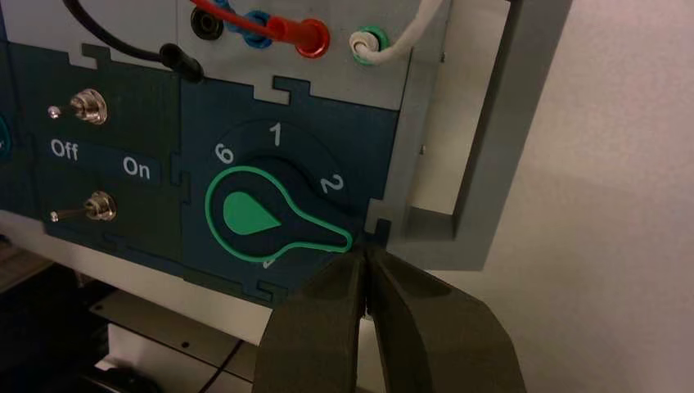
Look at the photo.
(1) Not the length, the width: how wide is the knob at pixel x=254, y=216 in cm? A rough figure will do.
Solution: 5
